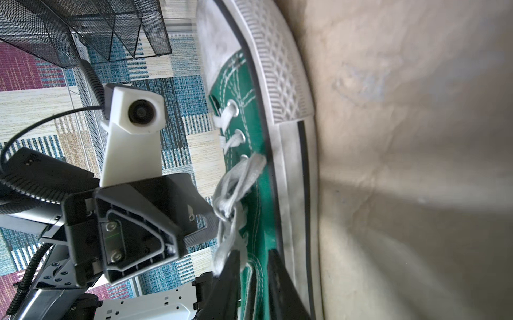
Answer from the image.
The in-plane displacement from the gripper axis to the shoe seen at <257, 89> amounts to 0.3 cm to the right and 7.6 cm up.
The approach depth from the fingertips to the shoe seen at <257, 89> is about 2.9 cm.
